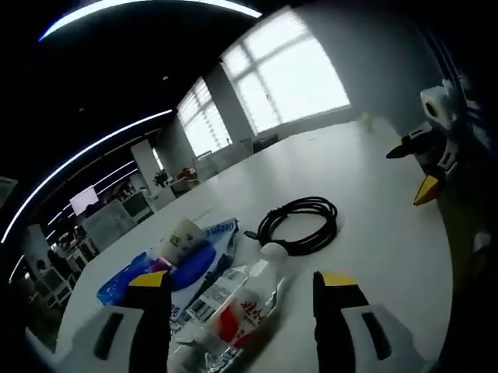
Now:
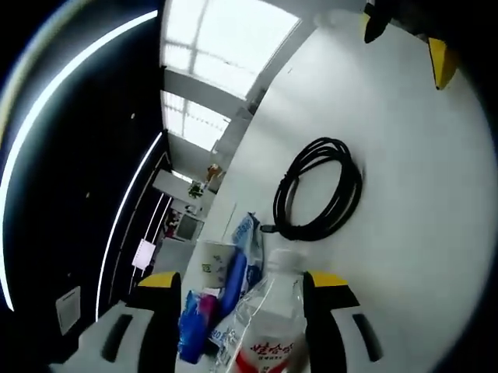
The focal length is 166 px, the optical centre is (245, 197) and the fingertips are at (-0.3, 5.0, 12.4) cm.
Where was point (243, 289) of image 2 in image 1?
[210, 270]
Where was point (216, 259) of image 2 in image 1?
[188, 238]
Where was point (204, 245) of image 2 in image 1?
[185, 220]
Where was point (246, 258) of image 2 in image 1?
[215, 250]
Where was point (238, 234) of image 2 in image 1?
[212, 230]
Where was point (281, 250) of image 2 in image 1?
[276, 245]
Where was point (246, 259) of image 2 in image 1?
[215, 251]
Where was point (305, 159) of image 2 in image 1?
[300, 205]
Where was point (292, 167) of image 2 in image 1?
[286, 205]
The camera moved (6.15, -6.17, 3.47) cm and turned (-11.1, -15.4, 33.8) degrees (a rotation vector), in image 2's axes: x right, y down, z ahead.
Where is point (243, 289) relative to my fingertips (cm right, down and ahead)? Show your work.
In image 1: (210, 270)
Lens distortion: noticeable, but triangulation still works here
With the camera's turn undone = (210, 270) rotated by (11.1, 15.4, -33.8) degrees = (288, 230)
Disparity in y = 230 − 289 = -59 px
Pixels from centre = 230 − 197 = 33 px
Depth = (focal length × move down − pixels from centre × move ahead) ÷ disparity = (166 × (-6.17) − 33 × 3.47) ÷ (-59) = (-1024.22 − 114.51) ÷ (-59) = -1138.73 ÷ (-59) = 19.3 cm
Right of the camera ≈ -0.3 cm
Down from the camera ≈ 12.0 cm
From the fingertips = (right, down, depth) − fingertips = (-0.3, 12.0, 19.3) − (-0.3, 5.0, 12.4) = (0.0, 7.0, 6.9) cm
If I closed now, would that point be between the fingertips? no
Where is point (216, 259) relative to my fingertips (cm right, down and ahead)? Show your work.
In image 1: (188, 238)
Lens distortion: small
With the camera's turn undone = (188, 238) rotated by (11.1, 15.4, -33.8) degrees = (254, 216)
Disparity in y = 216 − 259 = -43 px
Pixels from centre = 216 − 197 = 19 px
Depth = (focal length × move down − pixels from centre × move ahead) ÷ disparity = (166 × (-6.17) − 19 × 3.47) ÷ (-43) = (-1024.22 − 65.93) ÷ (-43) = -1090.15 ÷ (-43) = 25.4 cm
Right of the camera ≈ -4.7 cm
Down from the camera ≈ 10.0 cm
From the fingertips = (right, down, depth) − fingertips = (-4.7, 10.0, 25.4) − (-0.3, 5.0, 12.4) = (-4.4, 5.0, 13.0) cm
If I closed now, would that point be between the fingertips? no
